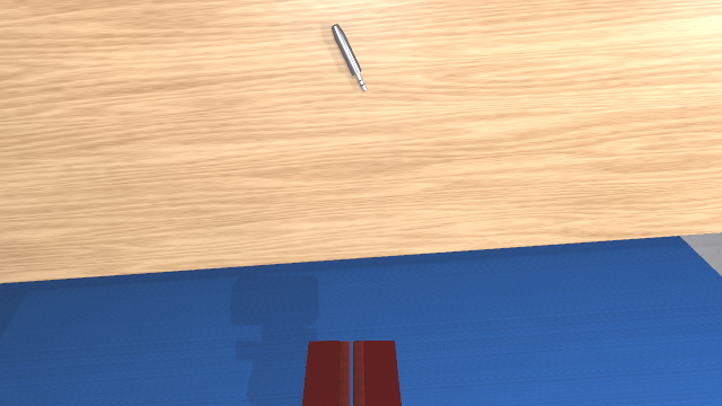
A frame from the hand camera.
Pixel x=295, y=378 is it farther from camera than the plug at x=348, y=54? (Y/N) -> Y
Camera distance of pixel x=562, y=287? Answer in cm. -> 85.3 centimetres
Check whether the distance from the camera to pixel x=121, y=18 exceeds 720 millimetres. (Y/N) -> N
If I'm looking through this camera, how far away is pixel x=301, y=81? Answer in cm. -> 34.0 centimetres
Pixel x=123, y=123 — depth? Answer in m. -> 0.353 metres
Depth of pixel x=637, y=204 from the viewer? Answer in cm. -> 40.1 centimetres
